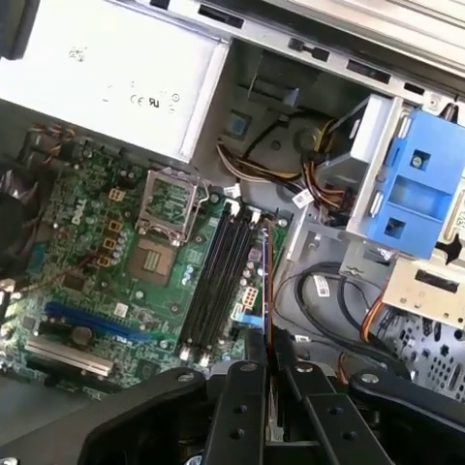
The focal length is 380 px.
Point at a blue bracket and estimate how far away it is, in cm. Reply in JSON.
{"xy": [426, 162], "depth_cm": 22.9}
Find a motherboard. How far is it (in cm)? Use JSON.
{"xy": [141, 286], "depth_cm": 38.5}
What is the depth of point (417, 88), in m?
0.226
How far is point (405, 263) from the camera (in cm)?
24.0
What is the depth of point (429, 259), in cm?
23.1
